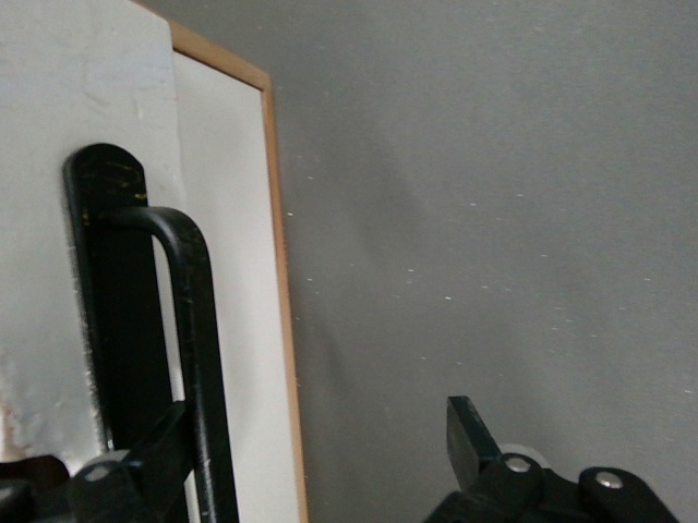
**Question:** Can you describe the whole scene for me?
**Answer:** A white panel with a light brown edge stands on the left, with a black handle fixed to its front. The rest of the view is a plain grey surface dotted with small pale specks. Two black gripper jaws reach in from the bottom of the photo.

**Question:** farther from camera: pixel (606,148) or pixel (168,58)?
**Answer:** pixel (606,148)

**Question:** How far away does the black bar handle at (192,316) sit from the point where this was shot? Round it.
**Answer:** 5 inches

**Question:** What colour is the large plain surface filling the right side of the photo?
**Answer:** Grey

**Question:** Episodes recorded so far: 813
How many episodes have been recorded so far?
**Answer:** 813 episodes

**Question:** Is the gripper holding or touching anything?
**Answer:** The jaws are open and not clamped on anything, though the left one overlaps the black handle in view and may be touching it.

